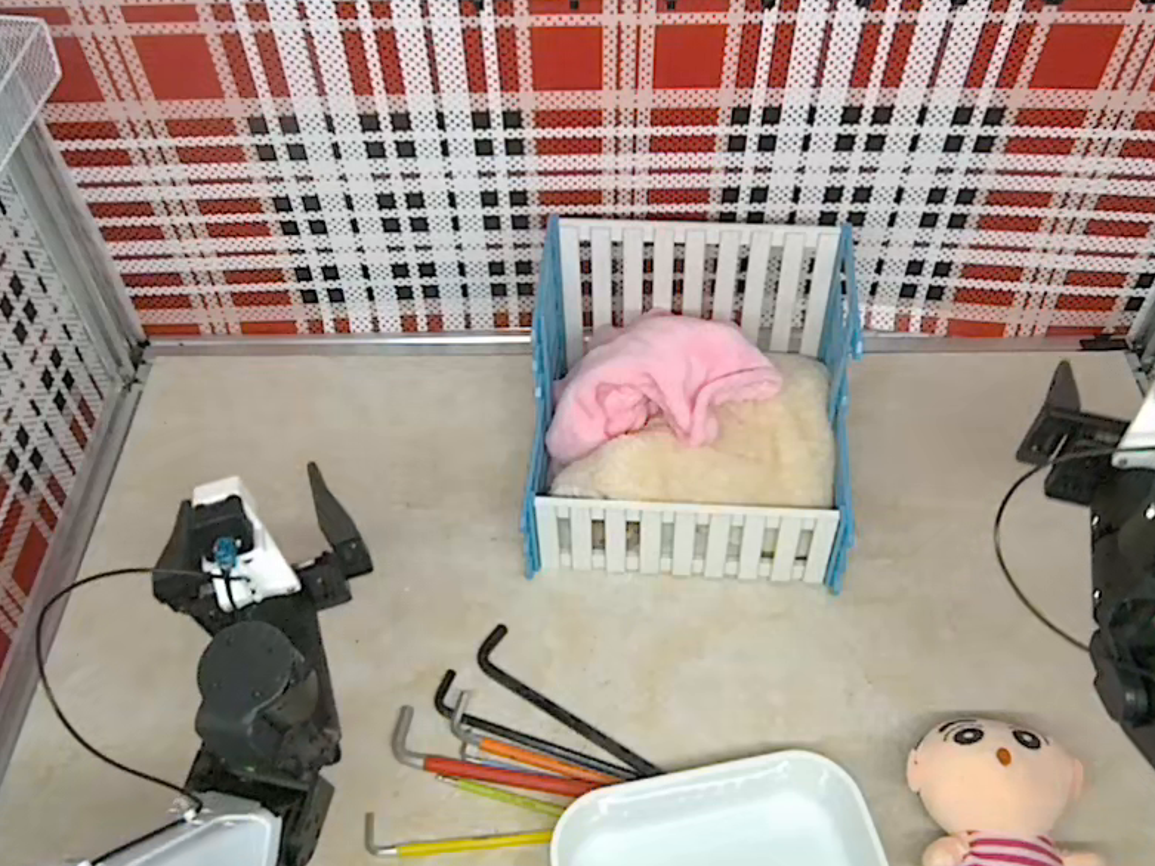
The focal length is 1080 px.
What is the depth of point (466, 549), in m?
1.072
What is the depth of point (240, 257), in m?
1.207
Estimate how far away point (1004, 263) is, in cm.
121.3
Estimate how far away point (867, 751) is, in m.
0.945
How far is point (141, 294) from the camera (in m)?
1.237
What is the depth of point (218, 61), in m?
1.009
